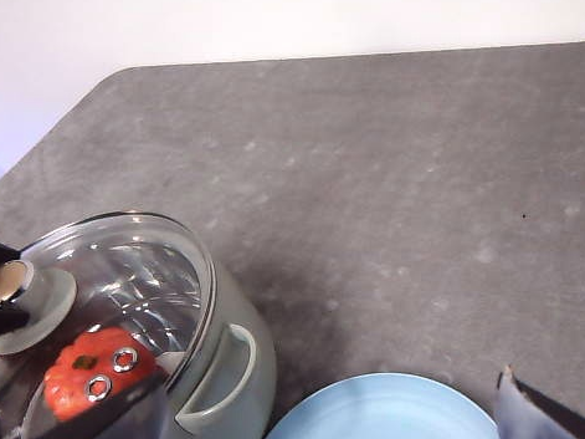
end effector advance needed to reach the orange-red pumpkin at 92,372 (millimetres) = 235
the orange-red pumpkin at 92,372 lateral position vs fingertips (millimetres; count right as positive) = -170
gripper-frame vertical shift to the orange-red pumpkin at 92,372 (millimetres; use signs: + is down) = 135
